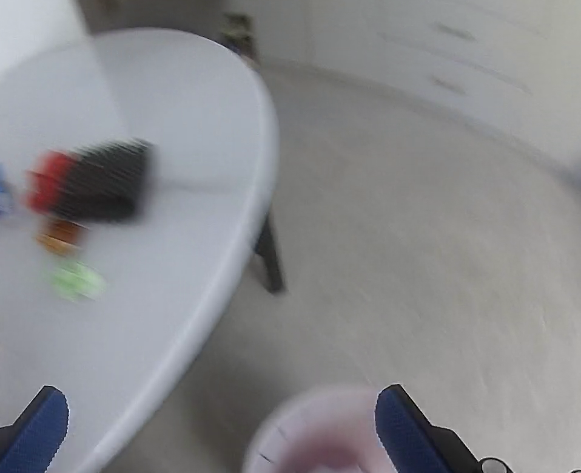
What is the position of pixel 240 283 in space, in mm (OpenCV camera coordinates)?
(-162, 153, 1204)

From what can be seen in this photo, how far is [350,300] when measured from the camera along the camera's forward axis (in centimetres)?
115.5

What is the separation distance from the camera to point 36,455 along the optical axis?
0.225ft

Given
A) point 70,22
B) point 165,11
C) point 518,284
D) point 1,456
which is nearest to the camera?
point 1,456

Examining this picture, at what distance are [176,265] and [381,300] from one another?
0.929 meters

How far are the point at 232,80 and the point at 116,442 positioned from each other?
1.708 ft

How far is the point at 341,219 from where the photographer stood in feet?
4.496

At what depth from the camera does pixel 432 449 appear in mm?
75

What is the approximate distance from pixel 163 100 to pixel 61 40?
79.4 centimetres

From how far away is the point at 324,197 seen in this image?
4.747 ft

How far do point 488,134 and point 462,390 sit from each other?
136.2 cm

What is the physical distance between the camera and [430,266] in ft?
4.048

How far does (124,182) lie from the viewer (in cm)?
35.0

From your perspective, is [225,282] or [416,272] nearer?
[225,282]

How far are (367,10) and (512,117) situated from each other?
0.876 m

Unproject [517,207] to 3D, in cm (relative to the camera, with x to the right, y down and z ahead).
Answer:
(99.3, -15.5, 141.3)

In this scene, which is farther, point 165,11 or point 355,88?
point 355,88

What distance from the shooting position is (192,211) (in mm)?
371

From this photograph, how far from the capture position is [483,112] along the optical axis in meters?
1.677

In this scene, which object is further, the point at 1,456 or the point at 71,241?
the point at 71,241

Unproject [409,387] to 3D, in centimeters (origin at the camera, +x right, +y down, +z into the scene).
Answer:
(35.5, 41.1, 97.1)

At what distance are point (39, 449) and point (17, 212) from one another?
0.443 metres

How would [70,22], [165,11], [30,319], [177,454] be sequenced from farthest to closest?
[70,22] → [177,454] → [165,11] → [30,319]
